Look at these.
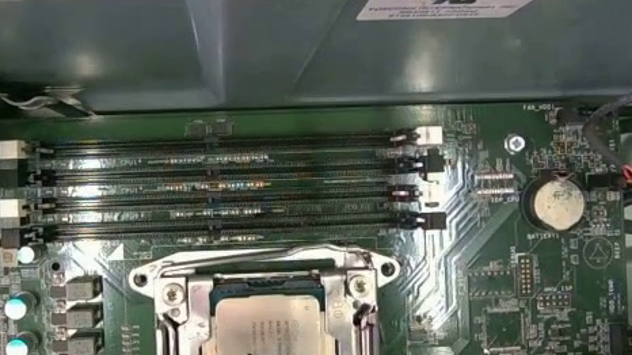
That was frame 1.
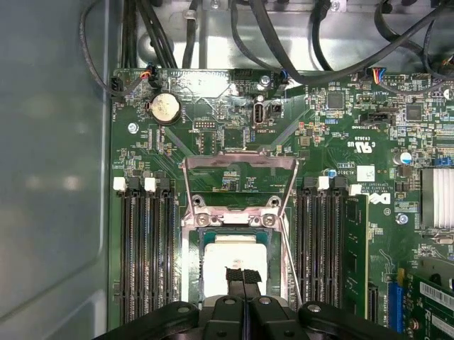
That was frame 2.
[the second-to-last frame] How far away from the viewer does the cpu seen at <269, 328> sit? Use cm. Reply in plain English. The cpu seen at <269, 328> has a depth from the camera of 20 cm.
